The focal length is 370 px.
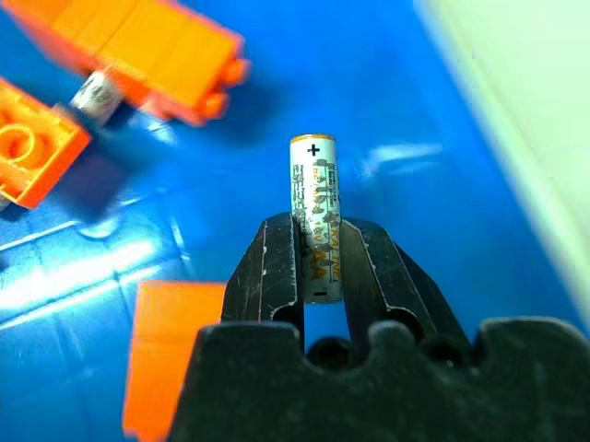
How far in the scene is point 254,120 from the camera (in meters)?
0.153

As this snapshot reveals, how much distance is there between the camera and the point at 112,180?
5.68 inches

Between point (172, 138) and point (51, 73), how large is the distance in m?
0.058

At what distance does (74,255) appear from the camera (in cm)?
13.9

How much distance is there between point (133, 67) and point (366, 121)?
3.61 inches

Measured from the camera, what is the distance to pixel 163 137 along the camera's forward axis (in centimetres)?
14.9

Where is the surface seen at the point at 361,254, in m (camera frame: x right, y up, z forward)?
(0.016, -0.008, 0.082)

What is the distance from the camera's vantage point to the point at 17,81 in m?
0.148

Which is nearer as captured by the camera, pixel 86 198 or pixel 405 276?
pixel 405 276

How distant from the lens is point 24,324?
133mm

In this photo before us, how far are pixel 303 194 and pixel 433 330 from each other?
2.17 inches

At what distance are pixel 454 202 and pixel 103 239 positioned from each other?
13.9cm

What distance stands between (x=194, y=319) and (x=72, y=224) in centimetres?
6.7

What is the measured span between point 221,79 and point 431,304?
104 mm

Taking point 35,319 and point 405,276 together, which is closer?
point 405,276

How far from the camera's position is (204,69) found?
125 mm

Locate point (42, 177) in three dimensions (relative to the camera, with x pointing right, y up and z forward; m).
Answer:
(-0.086, 0.015, 0.126)

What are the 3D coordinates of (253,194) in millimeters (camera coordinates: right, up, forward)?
(-15, 11, 149)

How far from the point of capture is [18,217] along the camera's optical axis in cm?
13.7

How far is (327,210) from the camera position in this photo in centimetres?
10.4
